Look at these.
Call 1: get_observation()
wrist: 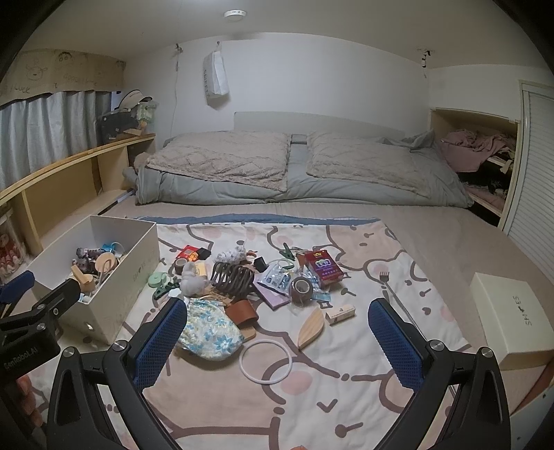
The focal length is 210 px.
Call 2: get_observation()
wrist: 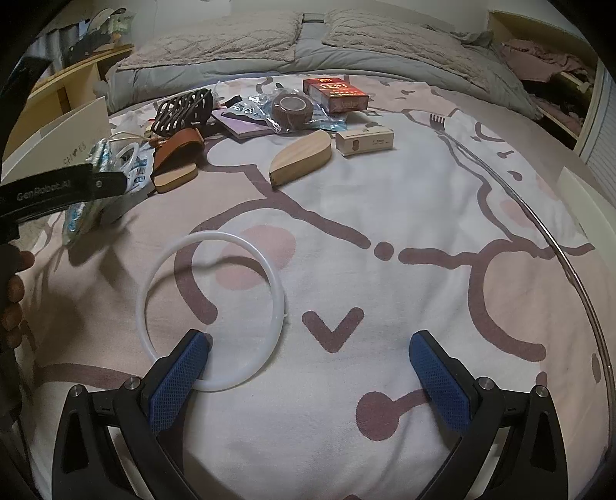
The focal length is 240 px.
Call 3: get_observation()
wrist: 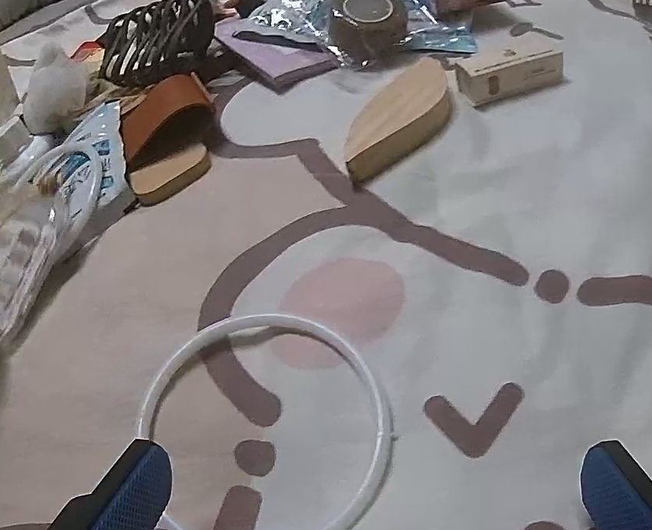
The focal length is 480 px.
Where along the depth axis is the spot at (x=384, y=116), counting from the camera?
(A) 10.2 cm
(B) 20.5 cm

B

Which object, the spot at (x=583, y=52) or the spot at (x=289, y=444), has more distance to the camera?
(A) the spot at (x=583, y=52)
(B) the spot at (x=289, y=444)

A

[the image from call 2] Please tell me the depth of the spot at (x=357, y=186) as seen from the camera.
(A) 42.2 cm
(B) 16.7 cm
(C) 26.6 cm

B

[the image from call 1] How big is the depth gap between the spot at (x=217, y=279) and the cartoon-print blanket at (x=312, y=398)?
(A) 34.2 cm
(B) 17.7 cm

B

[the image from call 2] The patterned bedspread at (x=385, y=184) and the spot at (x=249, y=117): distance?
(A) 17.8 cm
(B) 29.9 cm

A

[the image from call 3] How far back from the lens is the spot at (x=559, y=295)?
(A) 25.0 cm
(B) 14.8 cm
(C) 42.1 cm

B

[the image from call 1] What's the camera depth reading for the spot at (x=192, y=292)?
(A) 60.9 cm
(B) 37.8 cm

B

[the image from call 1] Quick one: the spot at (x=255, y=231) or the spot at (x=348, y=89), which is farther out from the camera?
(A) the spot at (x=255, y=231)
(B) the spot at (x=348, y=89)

B

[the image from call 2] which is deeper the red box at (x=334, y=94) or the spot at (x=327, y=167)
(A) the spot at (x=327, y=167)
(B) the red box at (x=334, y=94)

B

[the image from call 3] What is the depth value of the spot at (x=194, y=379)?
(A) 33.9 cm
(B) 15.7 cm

B

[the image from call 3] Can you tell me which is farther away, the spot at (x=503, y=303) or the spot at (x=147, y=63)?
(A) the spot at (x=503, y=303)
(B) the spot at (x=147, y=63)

B

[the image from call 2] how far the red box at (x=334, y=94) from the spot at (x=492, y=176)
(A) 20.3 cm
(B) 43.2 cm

A

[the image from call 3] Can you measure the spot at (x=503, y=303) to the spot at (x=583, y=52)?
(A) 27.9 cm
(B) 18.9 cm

B

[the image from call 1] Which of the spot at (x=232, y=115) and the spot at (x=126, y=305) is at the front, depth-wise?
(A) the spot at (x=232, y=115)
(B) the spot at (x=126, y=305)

B

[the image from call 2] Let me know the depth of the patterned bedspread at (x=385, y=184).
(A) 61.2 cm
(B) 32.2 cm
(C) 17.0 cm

C

